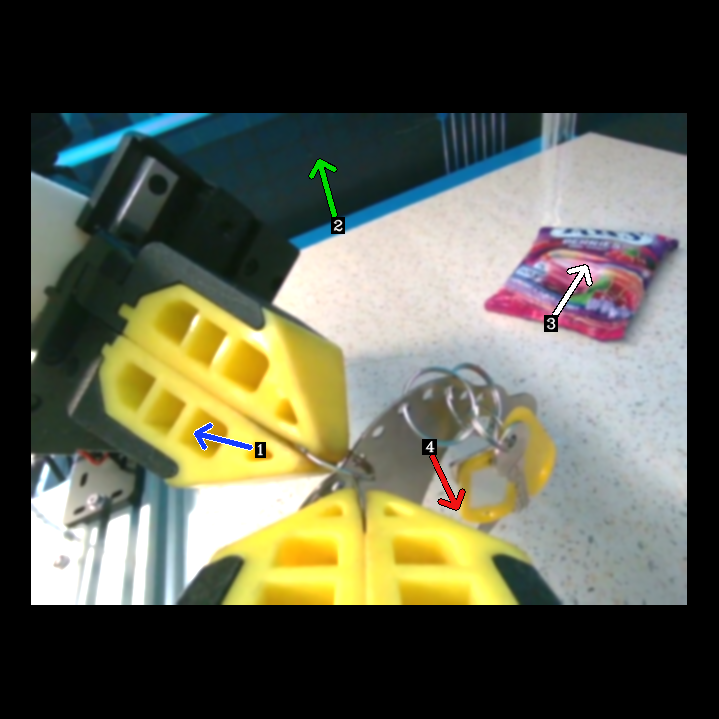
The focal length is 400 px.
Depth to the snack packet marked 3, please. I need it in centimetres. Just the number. 38.0
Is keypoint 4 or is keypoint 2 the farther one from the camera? keypoint 2
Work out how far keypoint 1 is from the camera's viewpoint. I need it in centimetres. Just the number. 10.1
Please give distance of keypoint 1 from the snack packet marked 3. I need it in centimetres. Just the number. 39.4
